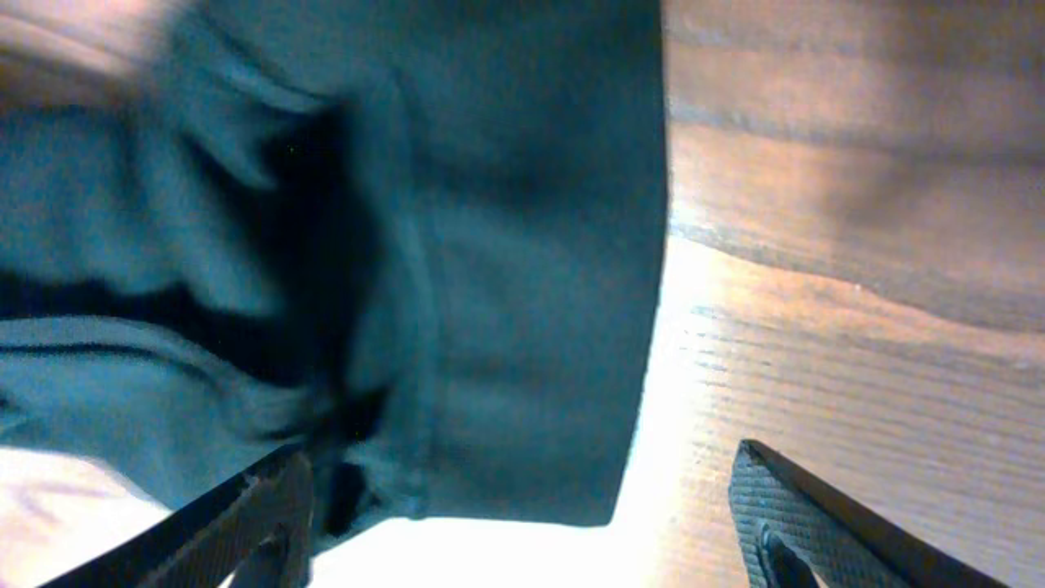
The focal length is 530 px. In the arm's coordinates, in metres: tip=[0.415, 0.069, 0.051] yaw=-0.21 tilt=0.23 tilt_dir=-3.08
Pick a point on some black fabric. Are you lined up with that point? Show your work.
Black fabric: at (332, 247)
Spot straight below the gripper: (568, 309)
Offset right in the image ≈ -0.067 m
Offset up in the image ≈ 0.016 m
Image right, in the arm's axes = (cos(yaw), sin(yaw)) = (cos(-0.21), sin(-0.21)) = (0.978, -0.208)
Image up, in the arm's axes = (-sin(yaw), cos(yaw)) = (0.208, 0.978)
Move = offset right × image right + offset up × image up = -0.067 × (0.978, -0.208) + 0.016 × (0.208, 0.978) = (-0.062, 0.030) m
Goal = tip + move = (0.415, 0.069) + (-0.062, 0.030) = (0.353, 0.099) m
Length of the move = √((-0.062)² + 0.030²) = 0.069 m
Lined up (within 0.02 m)? 0.069 ≥ 0.02, so no
